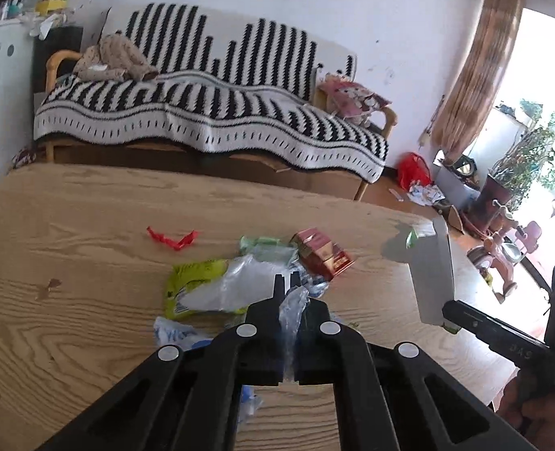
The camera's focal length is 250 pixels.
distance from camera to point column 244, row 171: 40.1 inches
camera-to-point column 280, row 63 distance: 49.1 inches
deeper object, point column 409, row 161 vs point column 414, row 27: Point column 409, row 161
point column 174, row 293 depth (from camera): 9.9 inches
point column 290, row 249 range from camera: 13.2 inches
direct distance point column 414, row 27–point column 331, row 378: 93.3 inches
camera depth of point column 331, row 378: 2.7 inches
